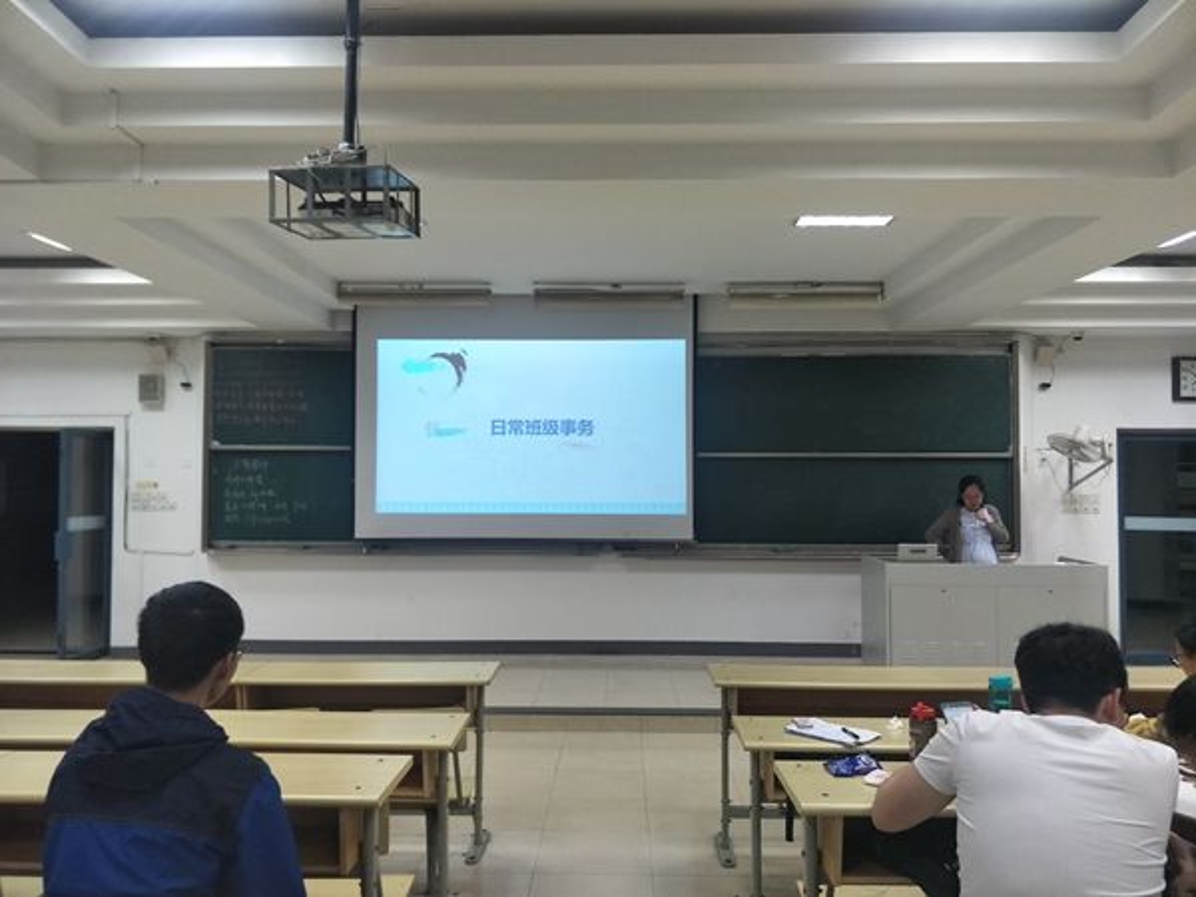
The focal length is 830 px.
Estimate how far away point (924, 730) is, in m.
2.325
